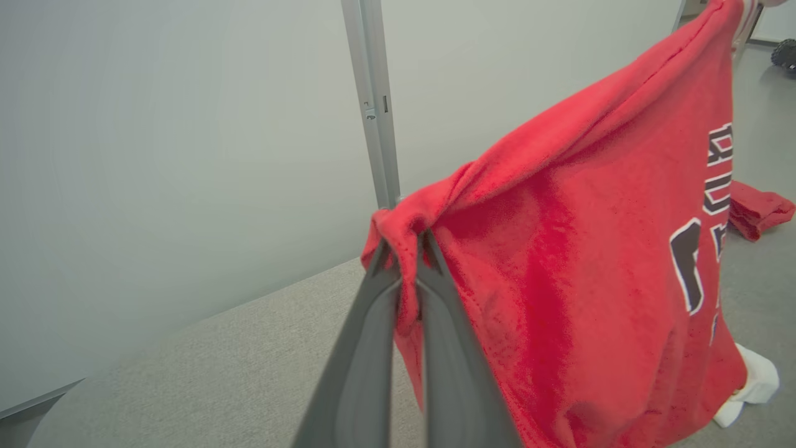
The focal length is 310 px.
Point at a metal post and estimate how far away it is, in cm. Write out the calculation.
Pixel: (382, 167)
Edge pixels: (359, 105), (391, 100)
Apparent span = √((391 - 359)² + (105 - 100)²) = 32 px
Real span ≈ 6.0 cm
Depth = focal length · real span / apparent span = 310 · 6.0 / 32 = 58.1 cm
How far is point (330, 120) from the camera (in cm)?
52.2
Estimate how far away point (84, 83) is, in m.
0.347
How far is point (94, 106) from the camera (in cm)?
36.4
